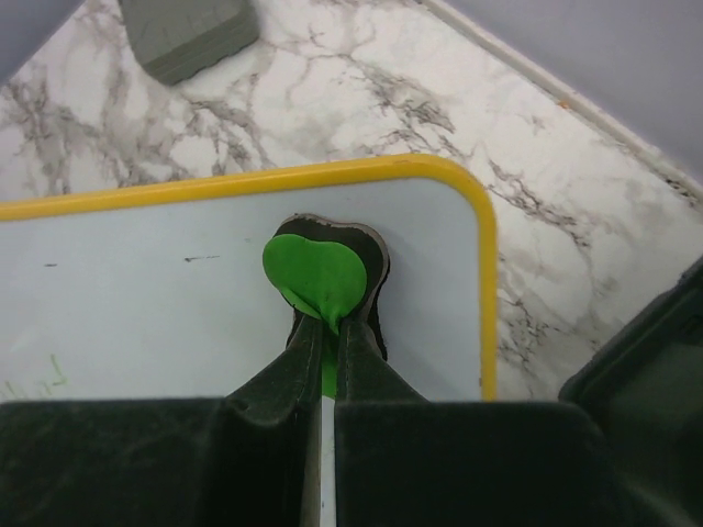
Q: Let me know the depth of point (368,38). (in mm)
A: 402
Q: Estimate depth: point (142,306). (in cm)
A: 18.1
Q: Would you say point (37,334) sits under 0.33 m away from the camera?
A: yes
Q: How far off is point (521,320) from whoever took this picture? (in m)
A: 0.324
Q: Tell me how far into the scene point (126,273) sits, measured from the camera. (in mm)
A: 172
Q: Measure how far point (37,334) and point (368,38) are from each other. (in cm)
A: 35.6
